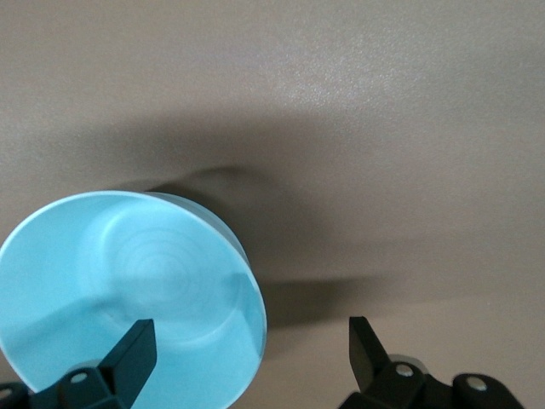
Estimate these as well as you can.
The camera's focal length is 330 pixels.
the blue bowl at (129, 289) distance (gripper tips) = 77 millimeters.
